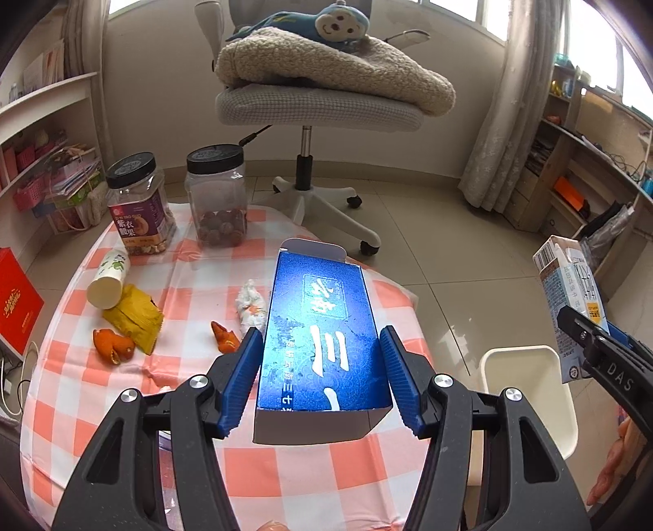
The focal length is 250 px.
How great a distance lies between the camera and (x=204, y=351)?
0.913ft

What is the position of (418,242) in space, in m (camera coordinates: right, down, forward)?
(0.382, -0.111, 0.936)

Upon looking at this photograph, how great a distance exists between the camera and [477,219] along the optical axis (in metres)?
1.170

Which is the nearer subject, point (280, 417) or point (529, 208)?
point (280, 417)

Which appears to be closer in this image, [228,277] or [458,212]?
[228,277]

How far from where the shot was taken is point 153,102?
795 mm

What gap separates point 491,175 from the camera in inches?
40.58

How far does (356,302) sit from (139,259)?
0.425 meters

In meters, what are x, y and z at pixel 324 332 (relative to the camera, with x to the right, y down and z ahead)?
(0.001, 0.029, 0.116)

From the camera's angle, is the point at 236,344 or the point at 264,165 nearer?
the point at 236,344

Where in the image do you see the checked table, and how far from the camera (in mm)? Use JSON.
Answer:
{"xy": [285, 469], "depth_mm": 193}

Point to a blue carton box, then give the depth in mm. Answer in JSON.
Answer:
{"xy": [322, 334], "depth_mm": 115}

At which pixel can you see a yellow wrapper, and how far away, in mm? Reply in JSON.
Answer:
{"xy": [133, 316], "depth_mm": 269}

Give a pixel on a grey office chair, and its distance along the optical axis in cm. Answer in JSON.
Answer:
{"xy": [318, 102], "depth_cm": 37.8}

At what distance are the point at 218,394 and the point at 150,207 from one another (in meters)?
0.376

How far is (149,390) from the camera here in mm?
225

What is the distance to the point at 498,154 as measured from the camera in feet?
3.087

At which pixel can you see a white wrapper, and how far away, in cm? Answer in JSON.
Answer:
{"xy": [251, 302], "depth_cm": 30.9}

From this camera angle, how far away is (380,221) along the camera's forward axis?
1.007 m

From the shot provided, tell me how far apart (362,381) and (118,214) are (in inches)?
17.01

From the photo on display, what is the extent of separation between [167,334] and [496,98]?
1544mm

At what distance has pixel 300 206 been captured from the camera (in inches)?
30.35

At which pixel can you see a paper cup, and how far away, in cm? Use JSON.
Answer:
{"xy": [108, 278], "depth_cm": 26.1}
